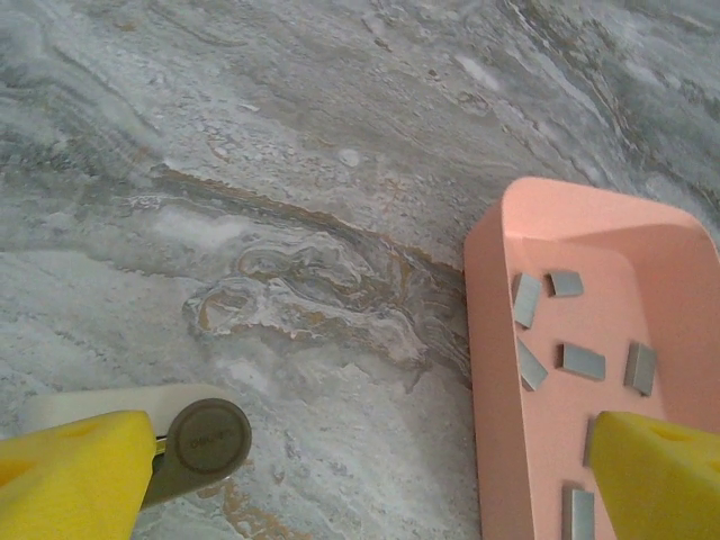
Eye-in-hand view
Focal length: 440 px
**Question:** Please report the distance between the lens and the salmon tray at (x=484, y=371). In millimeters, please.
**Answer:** Roughly 189 mm

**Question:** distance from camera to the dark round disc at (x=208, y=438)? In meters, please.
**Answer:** Roughly 0.14 m

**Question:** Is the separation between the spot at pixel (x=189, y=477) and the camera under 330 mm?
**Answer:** Yes

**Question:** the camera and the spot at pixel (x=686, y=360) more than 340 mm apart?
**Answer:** No

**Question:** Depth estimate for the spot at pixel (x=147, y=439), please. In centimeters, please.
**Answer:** Roughly 9 cm

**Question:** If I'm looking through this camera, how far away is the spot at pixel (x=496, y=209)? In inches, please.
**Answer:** Roughly 7 in

